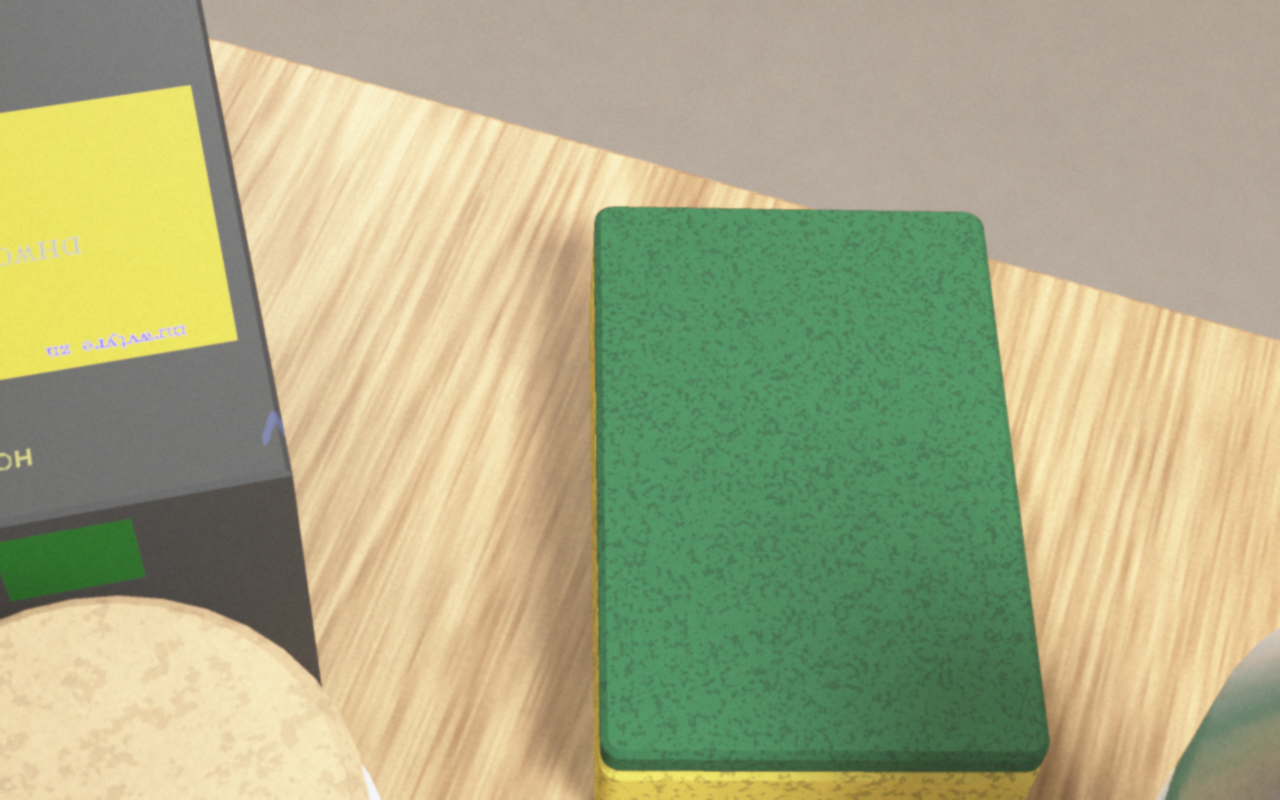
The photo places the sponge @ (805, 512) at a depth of 34.8 centimeters.
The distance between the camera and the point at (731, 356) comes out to 36.3 centimeters.
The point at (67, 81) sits 33.3 centimeters from the camera.
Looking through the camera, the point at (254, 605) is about 32.5 centimeters away.
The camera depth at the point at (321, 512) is 37.6 centimeters.
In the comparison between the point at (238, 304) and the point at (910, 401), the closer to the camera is the point at (238, 304).
